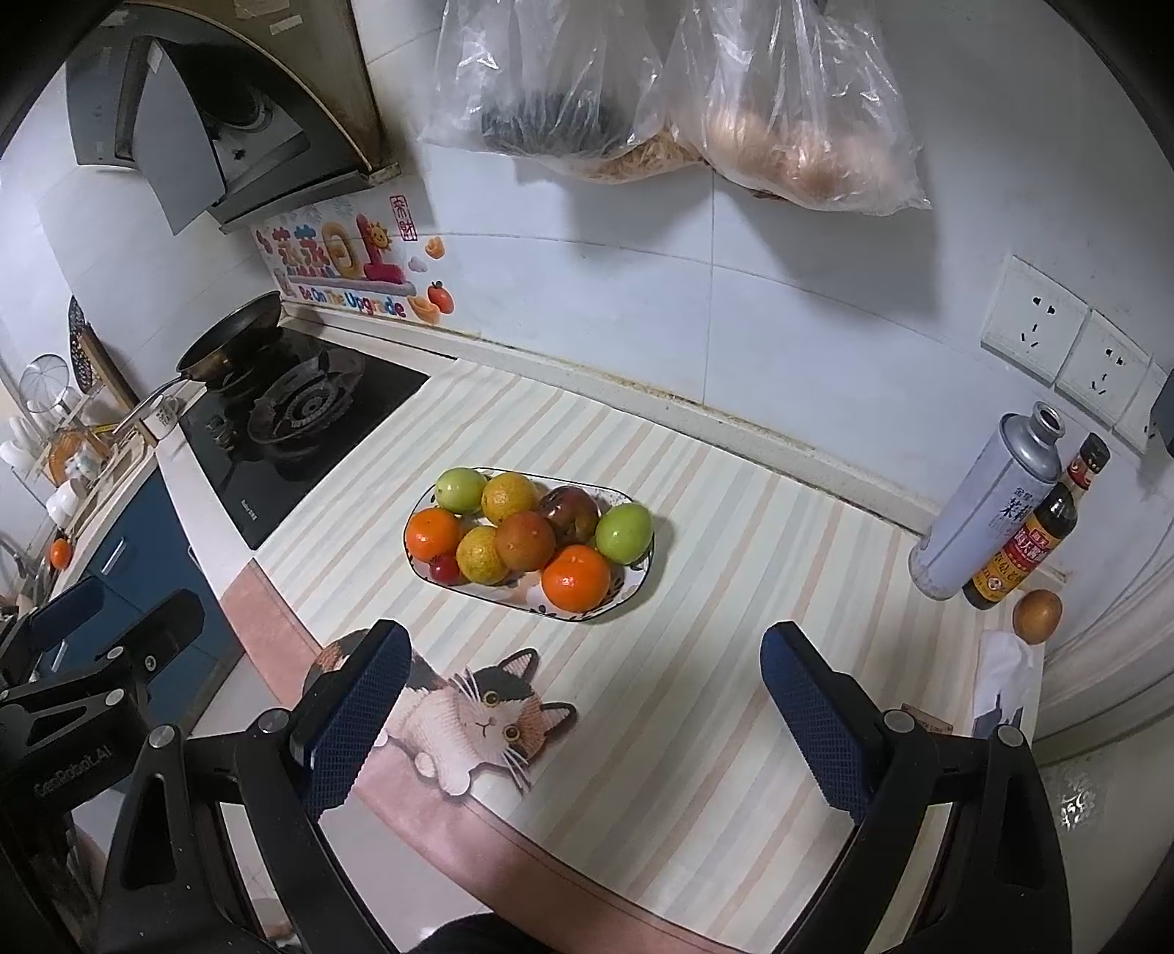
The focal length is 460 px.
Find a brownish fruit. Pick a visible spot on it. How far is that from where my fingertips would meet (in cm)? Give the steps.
Where the fingertips would meet: at (588, 625), depth: about 12.9 cm
Brownish fruit: at (523, 541), depth: about 39.6 cm
Forward = object depth - fingertip depth = 39.6 - 12.9 = 26.7 cm
Right of the fingertips: about -5.5 cm
Down from the fingertips: about 0.1 cm
Straight-line distance = sqrt(forward^2 + right^2 + down^2) = sqrt(26.7^2 + (-5.5)^2 + 0.1^2) = 27.3 cm
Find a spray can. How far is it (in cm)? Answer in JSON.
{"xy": [943, 561], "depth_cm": 35.6}
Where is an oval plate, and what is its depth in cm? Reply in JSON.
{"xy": [519, 591], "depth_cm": 45.3}
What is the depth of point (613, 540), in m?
0.426
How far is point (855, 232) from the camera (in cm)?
27.8
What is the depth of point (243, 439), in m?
0.702
